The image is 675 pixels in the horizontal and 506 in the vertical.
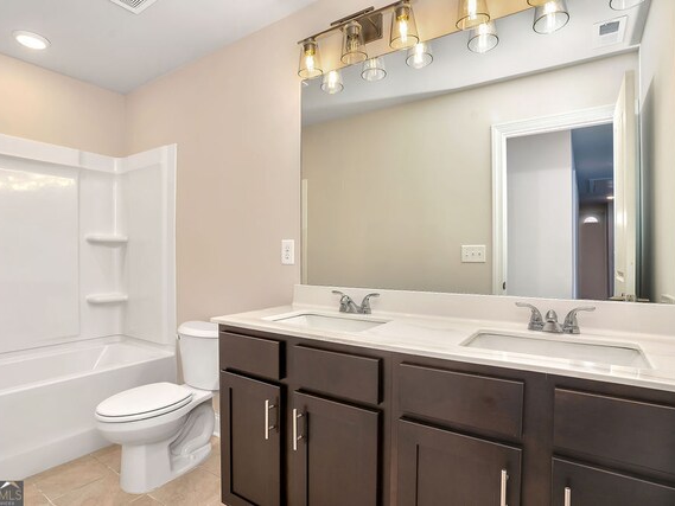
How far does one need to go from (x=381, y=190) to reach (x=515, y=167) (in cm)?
58

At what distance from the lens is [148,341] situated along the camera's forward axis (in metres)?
2.81

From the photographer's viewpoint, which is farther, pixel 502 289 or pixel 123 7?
pixel 123 7

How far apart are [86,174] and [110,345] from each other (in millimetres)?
1314

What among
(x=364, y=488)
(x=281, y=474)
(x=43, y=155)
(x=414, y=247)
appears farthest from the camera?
(x=43, y=155)

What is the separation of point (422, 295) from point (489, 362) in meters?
0.66

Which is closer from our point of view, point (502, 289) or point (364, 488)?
point (364, 488)

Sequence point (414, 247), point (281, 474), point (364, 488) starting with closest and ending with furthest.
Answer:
point (364, 488), point (281, 474), point (414, 247)

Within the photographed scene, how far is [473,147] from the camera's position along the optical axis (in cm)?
162

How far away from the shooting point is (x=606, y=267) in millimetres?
1391

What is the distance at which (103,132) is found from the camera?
2.98 meters

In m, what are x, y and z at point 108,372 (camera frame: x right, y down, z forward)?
(-1.41, 0.74, 2.33)

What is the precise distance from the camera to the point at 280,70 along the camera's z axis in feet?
6.95

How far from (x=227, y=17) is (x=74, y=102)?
5.07 ft

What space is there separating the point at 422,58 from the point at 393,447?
5.17 feet

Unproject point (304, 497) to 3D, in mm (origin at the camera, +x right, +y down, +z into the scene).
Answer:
(-121, 880, 1378)

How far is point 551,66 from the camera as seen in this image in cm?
146

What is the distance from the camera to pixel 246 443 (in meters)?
1.56

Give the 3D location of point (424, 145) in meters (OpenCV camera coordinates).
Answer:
(0.38, -0.48, 1.72)

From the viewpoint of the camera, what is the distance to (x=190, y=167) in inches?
101

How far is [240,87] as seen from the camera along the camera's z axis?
231 centimetres

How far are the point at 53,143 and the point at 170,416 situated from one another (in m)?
2.14

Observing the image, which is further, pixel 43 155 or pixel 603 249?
pixel 43 155
